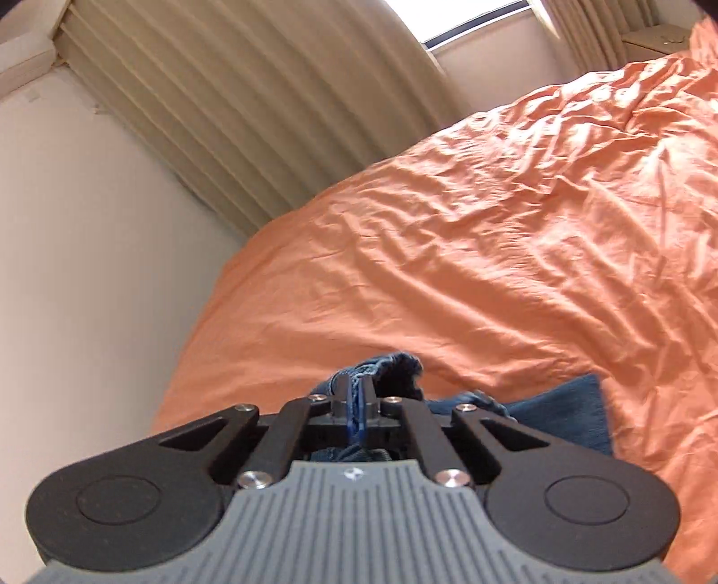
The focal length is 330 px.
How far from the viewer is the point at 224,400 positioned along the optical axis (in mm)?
639

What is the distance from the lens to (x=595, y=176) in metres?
0.405

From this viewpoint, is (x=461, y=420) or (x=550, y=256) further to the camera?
(x=550, y=256)

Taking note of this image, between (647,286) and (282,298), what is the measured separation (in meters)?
0.718

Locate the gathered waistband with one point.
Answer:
[385, 366]

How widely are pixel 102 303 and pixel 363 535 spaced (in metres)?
1.549

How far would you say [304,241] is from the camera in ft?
2.989

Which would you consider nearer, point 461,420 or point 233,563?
point 233,563

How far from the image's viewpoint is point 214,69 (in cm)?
118.2

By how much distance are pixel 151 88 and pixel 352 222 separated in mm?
1542

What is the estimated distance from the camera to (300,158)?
58.44 inches

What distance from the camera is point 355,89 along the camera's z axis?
3.906 ft

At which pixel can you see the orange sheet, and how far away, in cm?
[493,247], 46.5 cm

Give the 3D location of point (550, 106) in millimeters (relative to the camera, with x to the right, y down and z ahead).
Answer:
(442, -458, 586)

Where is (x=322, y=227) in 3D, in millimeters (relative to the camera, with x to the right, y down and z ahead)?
(-104, -205, 880)

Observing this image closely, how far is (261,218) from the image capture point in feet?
5.775

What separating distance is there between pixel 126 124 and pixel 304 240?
5.228ft

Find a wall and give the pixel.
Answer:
(90, 269)

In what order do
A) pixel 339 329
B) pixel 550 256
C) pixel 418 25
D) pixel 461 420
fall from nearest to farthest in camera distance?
pixel 461 420
pixel 550 256
pixel 339 329
pixel 418 25

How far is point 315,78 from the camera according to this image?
117.7 cm
